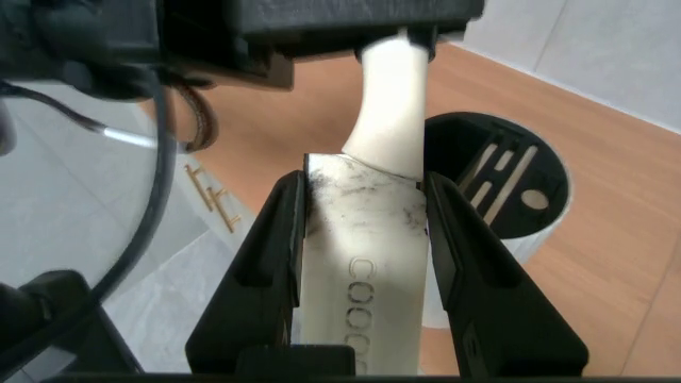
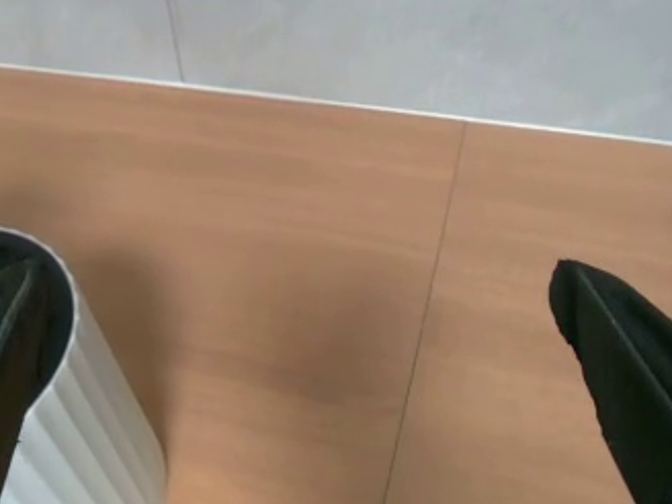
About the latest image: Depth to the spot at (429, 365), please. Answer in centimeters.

About 52.5 cm.

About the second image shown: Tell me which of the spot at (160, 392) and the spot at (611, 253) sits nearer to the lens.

The spot at (160, 392) sits closer.

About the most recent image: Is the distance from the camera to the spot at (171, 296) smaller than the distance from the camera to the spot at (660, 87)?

yes

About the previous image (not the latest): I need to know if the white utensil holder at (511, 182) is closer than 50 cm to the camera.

yes

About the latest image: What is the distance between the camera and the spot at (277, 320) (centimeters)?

Its depth is about 55.3 cm.

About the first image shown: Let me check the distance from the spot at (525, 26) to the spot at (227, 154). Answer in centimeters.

~61.7 cm

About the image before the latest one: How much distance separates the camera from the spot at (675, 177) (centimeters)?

The depth is 53.4 cm.

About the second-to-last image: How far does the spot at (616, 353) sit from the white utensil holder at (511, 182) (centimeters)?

That's roughly 27.0 cm.

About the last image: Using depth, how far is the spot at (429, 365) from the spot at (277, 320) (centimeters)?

They're about 12.7 cm apart.

